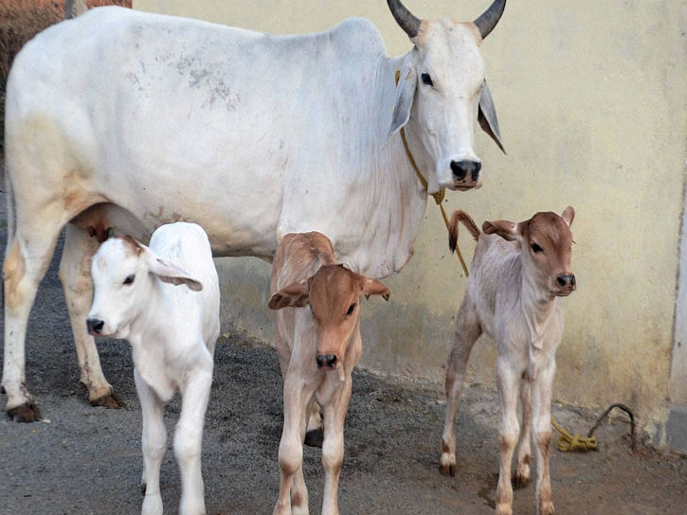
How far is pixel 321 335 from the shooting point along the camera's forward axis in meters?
3.40

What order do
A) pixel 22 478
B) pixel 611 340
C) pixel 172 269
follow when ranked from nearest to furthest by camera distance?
pixel 172 269 → pixel 22 478 → pixel 611 340

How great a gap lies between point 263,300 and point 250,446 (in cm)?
206

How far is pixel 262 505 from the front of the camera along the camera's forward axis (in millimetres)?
4179

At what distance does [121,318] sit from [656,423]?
282cm

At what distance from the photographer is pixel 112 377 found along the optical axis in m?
6.00

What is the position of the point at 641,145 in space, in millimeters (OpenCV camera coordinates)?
(1465, -551, 5039)

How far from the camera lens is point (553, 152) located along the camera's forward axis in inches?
212

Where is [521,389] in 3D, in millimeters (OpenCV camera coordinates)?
(824, 611, 4745)

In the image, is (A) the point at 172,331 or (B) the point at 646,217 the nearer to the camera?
(A) the point at 172,331

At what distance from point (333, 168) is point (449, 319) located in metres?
1.41

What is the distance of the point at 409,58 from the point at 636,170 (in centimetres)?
130

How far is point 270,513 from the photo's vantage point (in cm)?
409

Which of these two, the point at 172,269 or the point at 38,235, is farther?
the point at 38,235

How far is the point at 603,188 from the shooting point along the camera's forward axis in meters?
5.20

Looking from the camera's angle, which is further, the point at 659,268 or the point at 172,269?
the point at 659,268

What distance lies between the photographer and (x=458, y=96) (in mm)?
4450

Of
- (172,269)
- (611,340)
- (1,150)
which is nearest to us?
(172,269)

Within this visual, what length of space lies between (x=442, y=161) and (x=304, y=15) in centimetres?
258

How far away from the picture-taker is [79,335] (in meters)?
5.65

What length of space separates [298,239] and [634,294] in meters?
1.90

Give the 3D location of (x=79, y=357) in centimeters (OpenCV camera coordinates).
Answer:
(-145, 55, 559)

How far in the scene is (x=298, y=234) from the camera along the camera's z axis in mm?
4259
